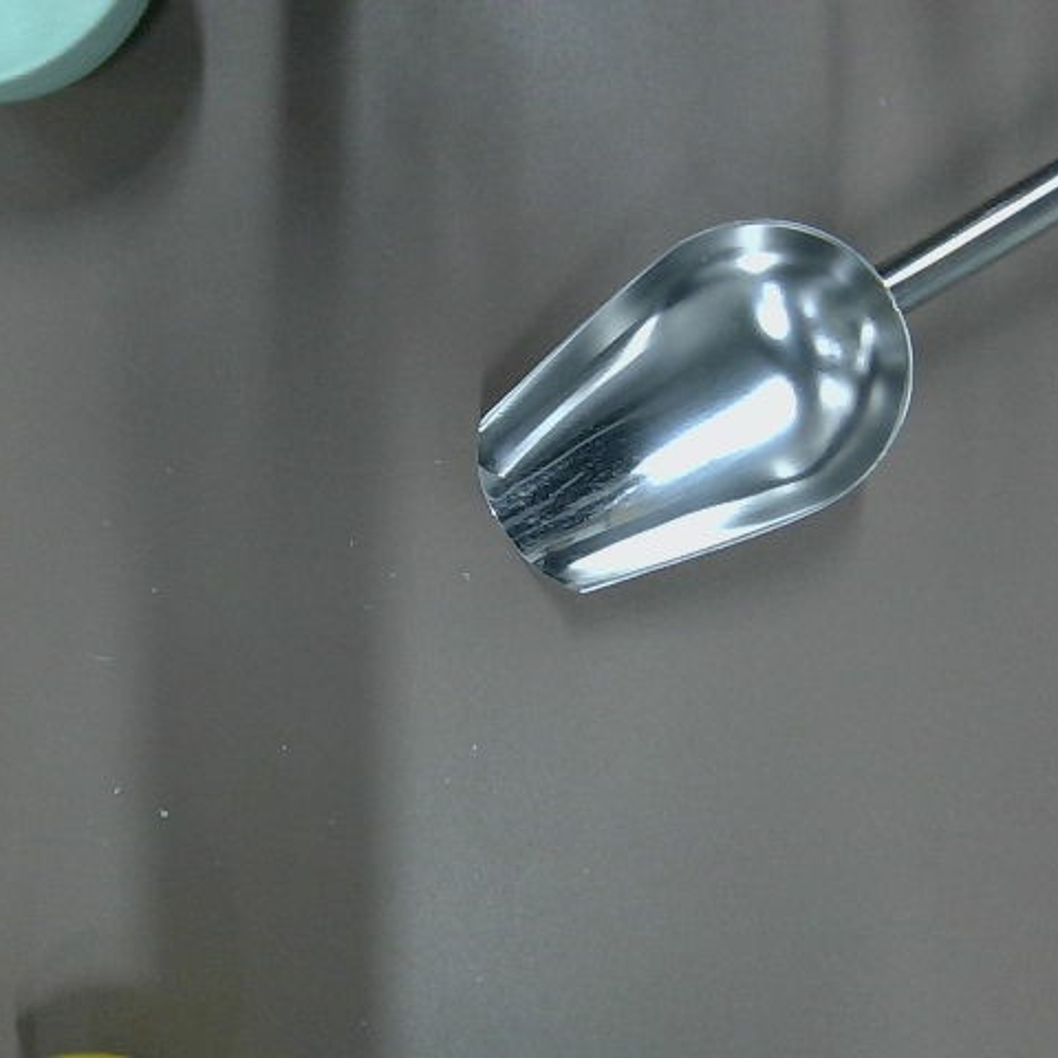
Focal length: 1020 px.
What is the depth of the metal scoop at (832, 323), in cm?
32.5
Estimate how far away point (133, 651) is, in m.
0.374
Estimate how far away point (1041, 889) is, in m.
0.365
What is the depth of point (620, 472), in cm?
34.5
